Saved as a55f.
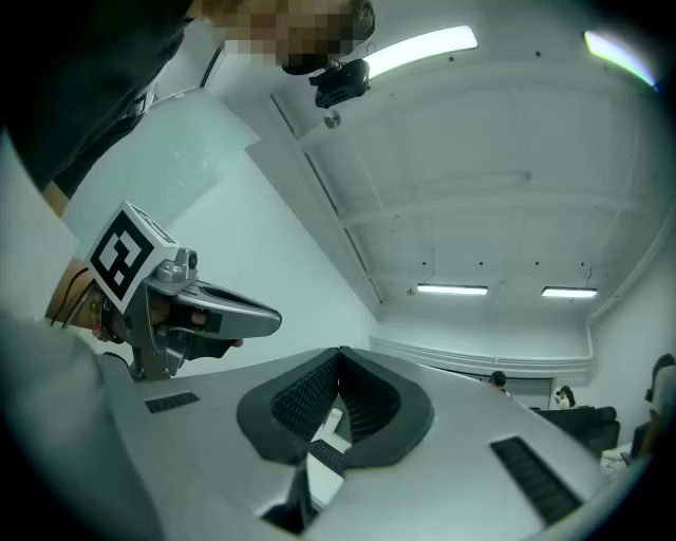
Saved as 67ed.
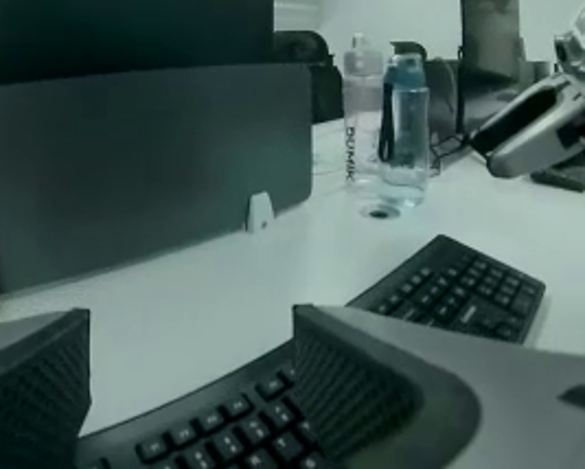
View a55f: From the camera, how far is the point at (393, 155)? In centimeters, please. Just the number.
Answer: 183
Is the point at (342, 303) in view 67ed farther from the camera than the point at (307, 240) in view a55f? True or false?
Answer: false
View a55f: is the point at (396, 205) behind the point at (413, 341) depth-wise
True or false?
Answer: false
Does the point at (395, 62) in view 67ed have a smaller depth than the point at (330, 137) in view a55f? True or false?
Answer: true
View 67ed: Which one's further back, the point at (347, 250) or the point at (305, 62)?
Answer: point at (305, 62)
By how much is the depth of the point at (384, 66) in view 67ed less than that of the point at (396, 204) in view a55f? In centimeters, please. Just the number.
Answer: 169
